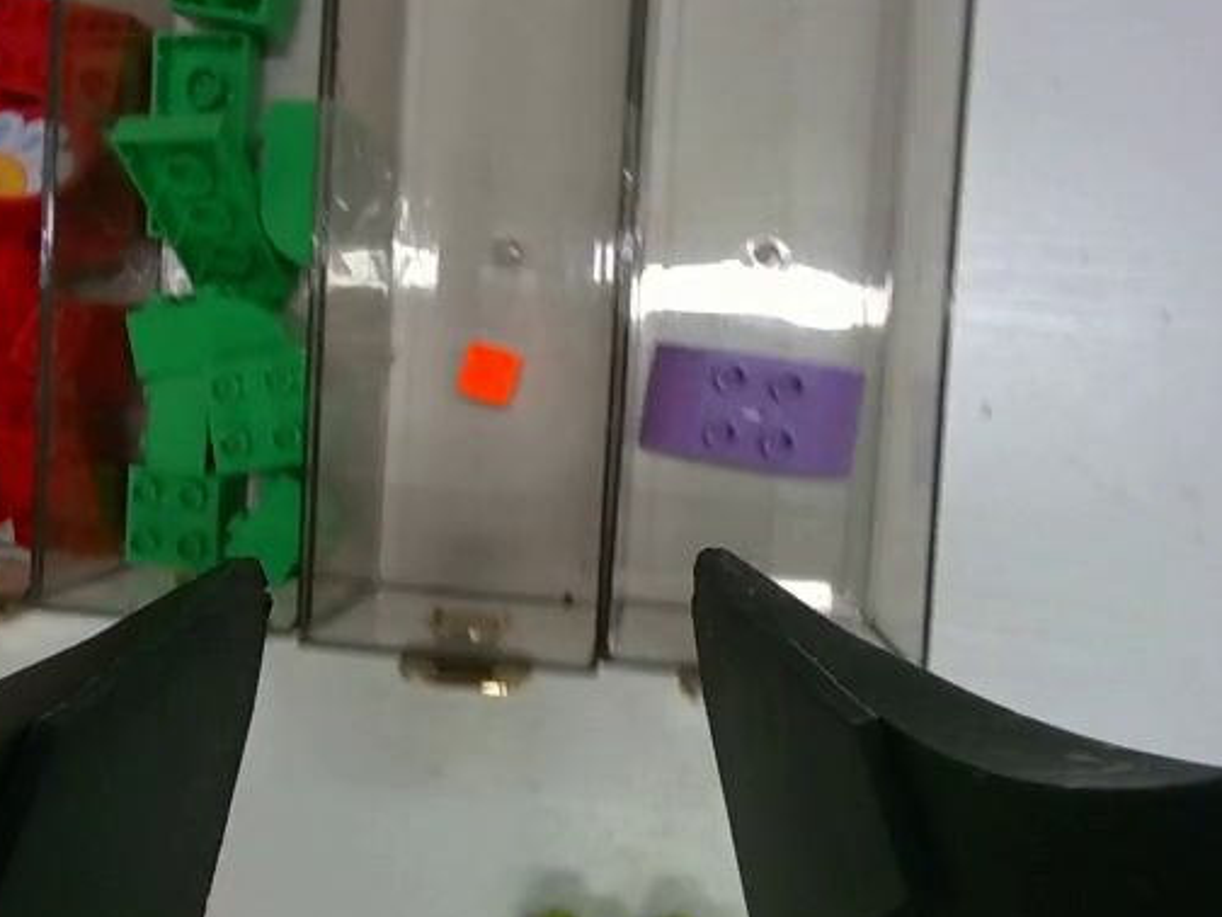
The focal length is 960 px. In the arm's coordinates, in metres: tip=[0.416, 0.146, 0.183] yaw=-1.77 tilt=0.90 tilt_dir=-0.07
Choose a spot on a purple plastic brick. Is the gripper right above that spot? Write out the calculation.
Purple plastic brick: pixel (740, 408)
Where the gripper would land: (579, 517)
Error right in the image ≈ 0.048 m
Error up in the image ≈ 0.032 m
Image right, in the arm's axes = (cos(yaw), sin(yaw)) = (cos(-1.77), sin(-1.77)) = (-0.198, -0.980)
Image up, in the arm's axes = (-sin(yaw), cos(yaw)) = (0.980, -0.198)
Move = error right × image right + error up × image up = 0.048 × (-0.198, -0.980) + 0.032 × (0.980, -0.198) = (0.022, -0.053) m
Goal = tip + move = (0.416, 0.146) + (0.022, -0.053) = (0.438, 0.093) m
Length of the move = √(0.022² + (-0.053)²) = 0.057 m
Lined up (within 0.02 m)? 0.057 ≥ 0.02, so no
